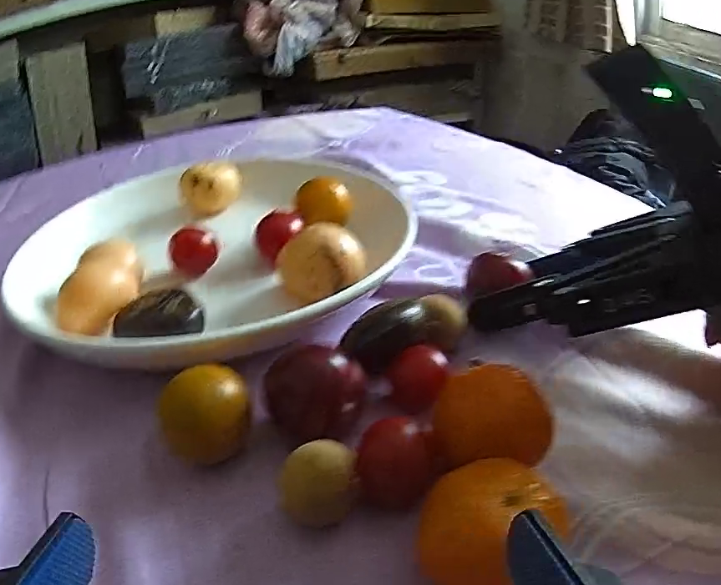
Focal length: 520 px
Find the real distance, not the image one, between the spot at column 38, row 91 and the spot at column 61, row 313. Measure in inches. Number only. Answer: 48.6
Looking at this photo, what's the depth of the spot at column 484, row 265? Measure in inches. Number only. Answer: 10.4
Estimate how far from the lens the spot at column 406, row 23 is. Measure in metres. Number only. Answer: 1.400
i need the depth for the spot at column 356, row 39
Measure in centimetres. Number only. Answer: 137.8
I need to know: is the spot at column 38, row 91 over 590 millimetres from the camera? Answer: Yes.
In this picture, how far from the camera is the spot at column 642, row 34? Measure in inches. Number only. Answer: 50.1
